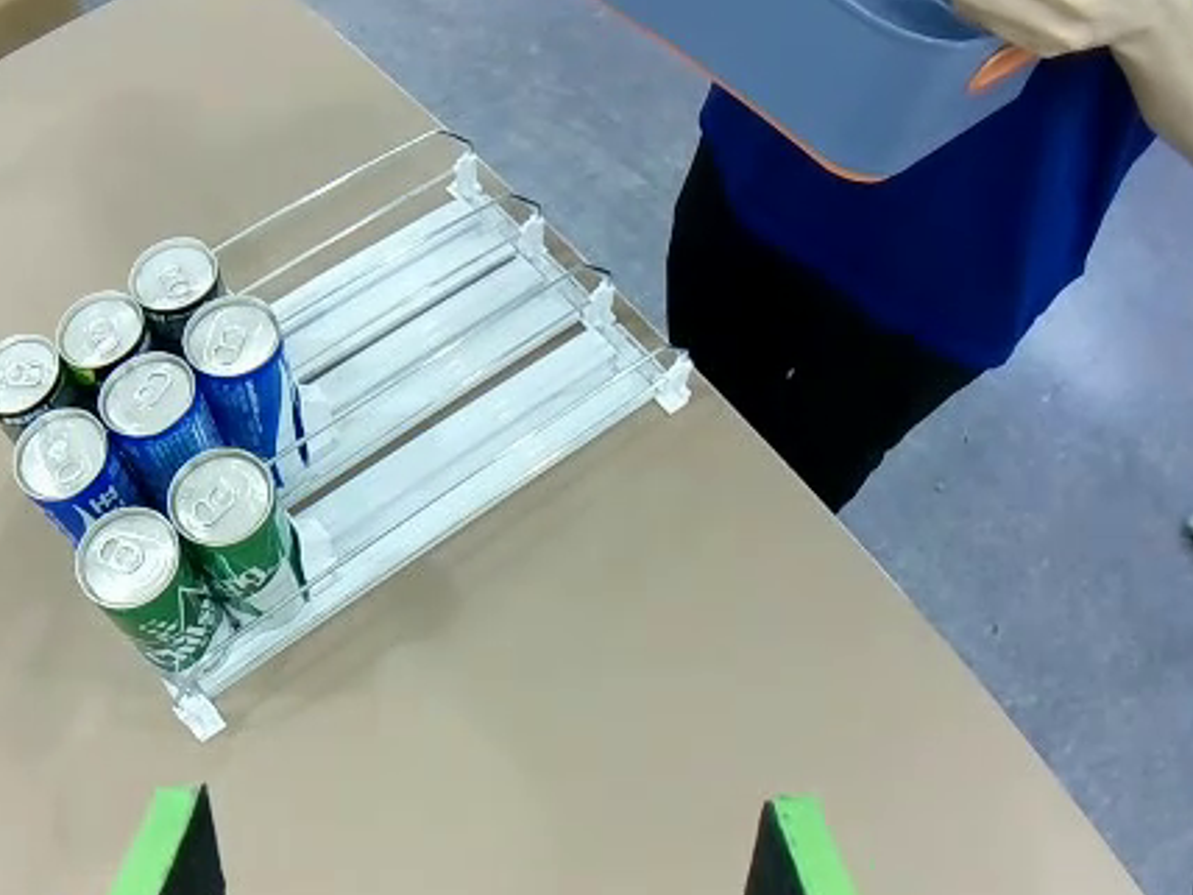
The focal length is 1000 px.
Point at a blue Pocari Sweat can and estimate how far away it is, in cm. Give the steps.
Position in the image: (235, 358)
Edges: (206, 396), (285, 361)
Size in the image = √((285 − 206)² + (396 − 361)²) = 86 px
Physical size ≈ 4.5 cm
Distance from the camera = focal length × physical size ÷ size in the image = 1000 × 4.5 ÷ 86 = 52.3 cm
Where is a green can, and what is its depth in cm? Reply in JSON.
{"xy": [129, 567], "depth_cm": 45.1}
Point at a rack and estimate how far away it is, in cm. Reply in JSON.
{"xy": [458, 347], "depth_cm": 66.0}
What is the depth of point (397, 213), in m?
0.71
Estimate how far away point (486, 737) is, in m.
0.56
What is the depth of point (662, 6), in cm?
42.3
